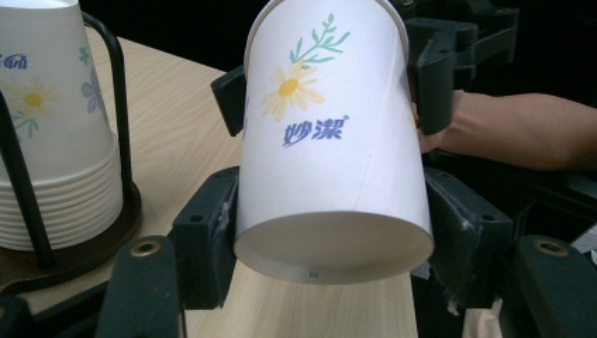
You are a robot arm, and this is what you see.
Find a paper cup and give the pixel. (331, 141)
Give the pixel coordinates of the stacked cups. (49, 134)
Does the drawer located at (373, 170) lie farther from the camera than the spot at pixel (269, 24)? I don't see the drawer anywhere in the frame.
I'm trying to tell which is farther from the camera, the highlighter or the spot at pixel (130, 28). This image doesn't seem to have a highlighter in it.
